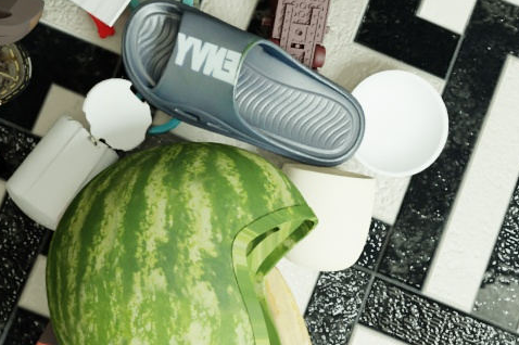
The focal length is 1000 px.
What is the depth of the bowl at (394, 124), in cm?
104.9
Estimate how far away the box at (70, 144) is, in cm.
99.0
